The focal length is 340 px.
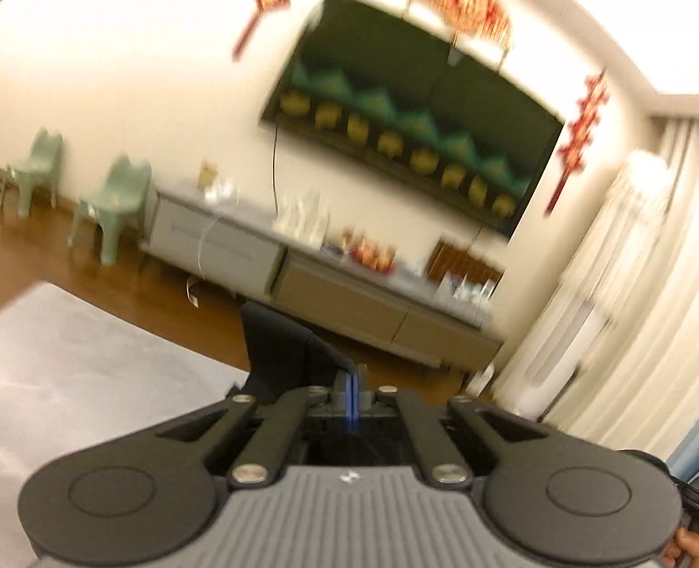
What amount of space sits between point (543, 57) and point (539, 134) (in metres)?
0.508

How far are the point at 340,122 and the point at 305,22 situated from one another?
0.575 meters

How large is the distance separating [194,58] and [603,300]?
2.421 metres

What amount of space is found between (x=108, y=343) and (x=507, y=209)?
1704mm

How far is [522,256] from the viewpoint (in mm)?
1771

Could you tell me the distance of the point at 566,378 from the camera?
1626mm

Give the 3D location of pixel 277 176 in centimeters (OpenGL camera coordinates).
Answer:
(-34.4, 51.8, -155.1)

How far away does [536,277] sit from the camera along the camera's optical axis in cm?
182.5

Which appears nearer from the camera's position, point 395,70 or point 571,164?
point 395,70

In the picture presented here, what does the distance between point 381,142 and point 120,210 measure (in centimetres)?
124.5

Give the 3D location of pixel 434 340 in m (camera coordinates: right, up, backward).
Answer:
(0.396, -0.262, -1.523)

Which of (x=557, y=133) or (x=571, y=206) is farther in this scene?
(x=571, y=206)

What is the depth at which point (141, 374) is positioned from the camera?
1.427 ft

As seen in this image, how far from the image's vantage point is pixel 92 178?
1.453 meters

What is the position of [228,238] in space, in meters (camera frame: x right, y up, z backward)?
(-0.497, 0.190, -1.323)

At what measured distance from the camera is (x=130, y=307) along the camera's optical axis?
1.170 m

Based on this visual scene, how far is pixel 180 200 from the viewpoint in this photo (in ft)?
4.126

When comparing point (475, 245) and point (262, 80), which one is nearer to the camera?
point (262, 80)

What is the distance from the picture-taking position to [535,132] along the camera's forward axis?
4.611 ft

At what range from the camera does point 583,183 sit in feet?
5.278

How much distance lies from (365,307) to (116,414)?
1161mm
